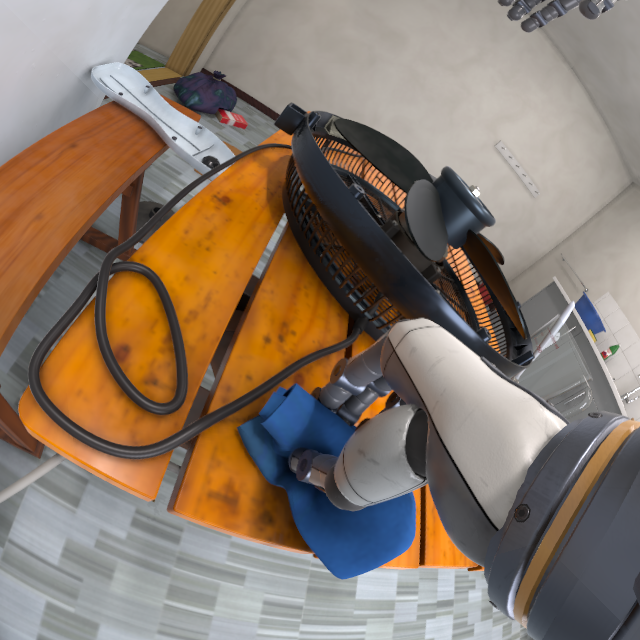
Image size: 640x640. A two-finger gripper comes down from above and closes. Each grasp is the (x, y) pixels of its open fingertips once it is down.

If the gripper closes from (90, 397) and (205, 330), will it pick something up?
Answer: Yes

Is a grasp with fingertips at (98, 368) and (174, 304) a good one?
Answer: No

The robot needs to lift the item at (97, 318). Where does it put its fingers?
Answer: [[82, 330], [191, 335]]

